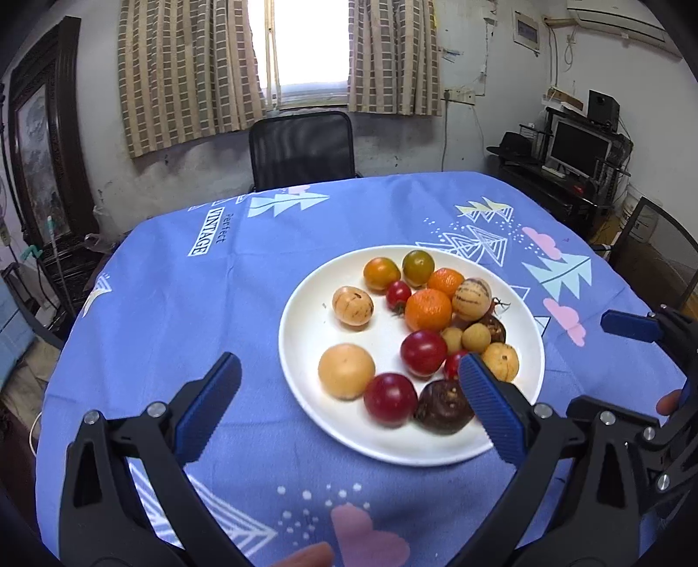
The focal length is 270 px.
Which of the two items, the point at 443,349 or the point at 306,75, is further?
the point at 306,75

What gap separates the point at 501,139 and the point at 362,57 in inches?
39.49

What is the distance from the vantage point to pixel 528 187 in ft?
3.695

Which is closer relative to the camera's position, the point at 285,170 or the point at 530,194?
the point at 285,170

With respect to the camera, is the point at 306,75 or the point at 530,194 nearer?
the point at 306,75

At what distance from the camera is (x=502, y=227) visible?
1.383ft

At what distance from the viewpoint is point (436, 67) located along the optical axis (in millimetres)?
939

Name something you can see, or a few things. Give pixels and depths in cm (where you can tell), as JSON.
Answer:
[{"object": "monitor", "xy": [575, 148]}, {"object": "black chair", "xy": [301, 144], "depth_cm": 98.4}, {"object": "tan speckled fruit", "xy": [353, 305], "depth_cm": 25.1}, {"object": "pale orange fruit", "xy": [347, 370], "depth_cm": 19.6}, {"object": "white plate", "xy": [315, 331], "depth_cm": 25.9}]

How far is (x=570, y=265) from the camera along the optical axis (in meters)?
0.334

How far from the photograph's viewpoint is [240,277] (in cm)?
33.6

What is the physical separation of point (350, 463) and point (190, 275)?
0.321 metres

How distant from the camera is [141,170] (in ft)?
3.186

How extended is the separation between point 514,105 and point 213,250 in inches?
71.19

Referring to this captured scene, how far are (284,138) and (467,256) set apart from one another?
0.905 metres

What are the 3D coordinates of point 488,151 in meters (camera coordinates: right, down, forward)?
(0.808, -0.729, 1.278)

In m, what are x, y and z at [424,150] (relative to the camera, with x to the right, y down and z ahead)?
(0.417, -0.698, 1.326)

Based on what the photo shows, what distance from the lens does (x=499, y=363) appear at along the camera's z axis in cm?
19.2

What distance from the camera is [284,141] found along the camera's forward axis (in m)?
0.963
